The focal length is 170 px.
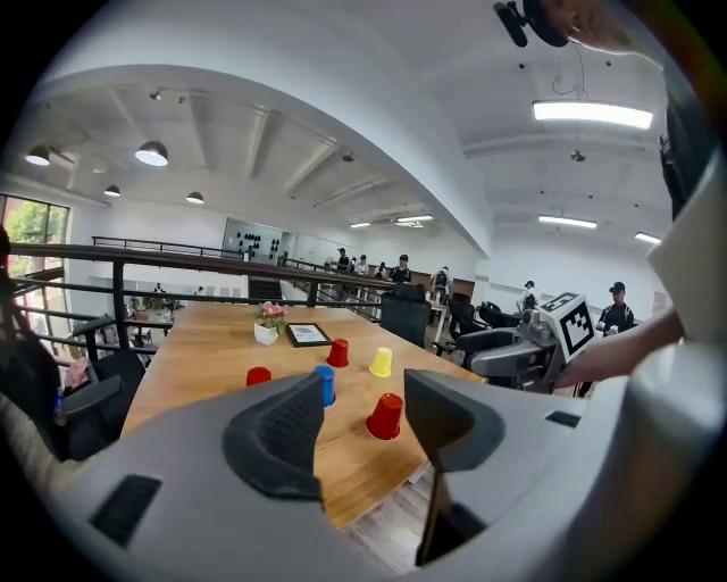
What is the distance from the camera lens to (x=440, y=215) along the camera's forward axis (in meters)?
2.345

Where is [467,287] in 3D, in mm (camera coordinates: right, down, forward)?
(2917, -58, 4404)

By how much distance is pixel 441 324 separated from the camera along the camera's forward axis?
268.7 cm

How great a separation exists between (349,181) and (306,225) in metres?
2.331

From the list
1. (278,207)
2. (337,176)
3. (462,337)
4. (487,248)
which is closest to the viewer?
(462,337)

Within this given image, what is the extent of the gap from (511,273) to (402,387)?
478.5cm

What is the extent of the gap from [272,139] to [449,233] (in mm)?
5245

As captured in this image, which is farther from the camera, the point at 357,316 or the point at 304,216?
the point at 304,216

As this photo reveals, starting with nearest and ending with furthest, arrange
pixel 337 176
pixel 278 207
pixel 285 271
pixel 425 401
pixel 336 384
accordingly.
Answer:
pixel 425 401, pixel 336 384, pixel 285 271, pixel 337 176, pixel 278 207

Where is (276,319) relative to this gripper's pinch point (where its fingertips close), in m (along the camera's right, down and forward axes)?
(-0.295, 0.049, 0.413)

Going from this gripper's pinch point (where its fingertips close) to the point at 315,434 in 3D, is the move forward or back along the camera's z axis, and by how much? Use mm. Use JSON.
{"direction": "back", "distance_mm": 33}

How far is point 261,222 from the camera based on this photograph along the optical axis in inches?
198.66

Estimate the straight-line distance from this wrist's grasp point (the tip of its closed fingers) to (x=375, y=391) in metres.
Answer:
0.394

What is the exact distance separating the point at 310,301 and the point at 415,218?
459.1cm

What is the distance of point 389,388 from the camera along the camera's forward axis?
1.485 feet

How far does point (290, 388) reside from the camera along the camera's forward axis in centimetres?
7.0

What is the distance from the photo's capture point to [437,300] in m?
2.779

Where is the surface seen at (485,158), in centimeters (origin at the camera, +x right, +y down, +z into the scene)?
(207.7, -223.4, 213.0)

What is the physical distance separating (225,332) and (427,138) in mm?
2663

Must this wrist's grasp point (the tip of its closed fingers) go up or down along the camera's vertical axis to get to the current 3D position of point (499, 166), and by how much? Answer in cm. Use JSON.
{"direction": "up", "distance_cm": 223.2}

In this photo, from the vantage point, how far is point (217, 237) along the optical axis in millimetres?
4356

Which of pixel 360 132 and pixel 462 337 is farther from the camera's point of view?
pixel 360 132

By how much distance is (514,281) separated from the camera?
348.4 cm

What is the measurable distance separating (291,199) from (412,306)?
585.4 cm

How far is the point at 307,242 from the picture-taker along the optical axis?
5.733m

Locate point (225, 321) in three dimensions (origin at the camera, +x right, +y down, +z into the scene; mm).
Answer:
(-581, 135, 598)

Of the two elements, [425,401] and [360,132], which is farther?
[360,132]
